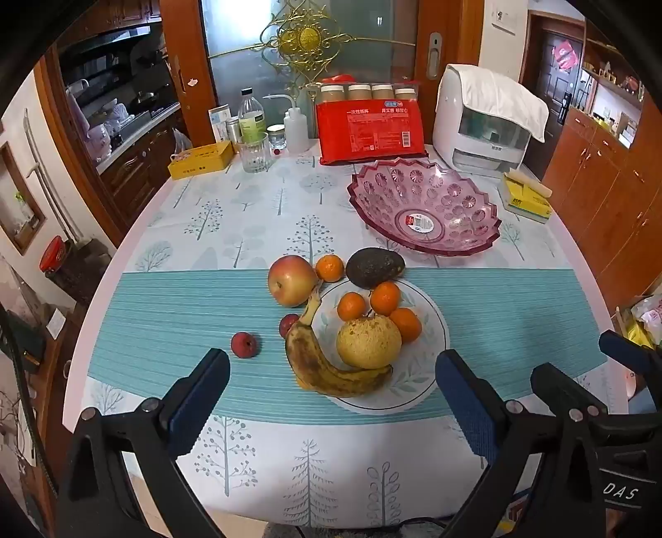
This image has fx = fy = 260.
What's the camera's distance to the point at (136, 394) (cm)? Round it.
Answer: 27 cm.
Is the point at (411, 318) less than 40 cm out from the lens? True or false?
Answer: True.
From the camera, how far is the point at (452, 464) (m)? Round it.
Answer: 0.22 m.
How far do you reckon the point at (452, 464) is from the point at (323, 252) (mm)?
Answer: 366 mm.
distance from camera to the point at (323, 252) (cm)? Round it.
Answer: 42 cm.
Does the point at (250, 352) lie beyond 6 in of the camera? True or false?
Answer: True.
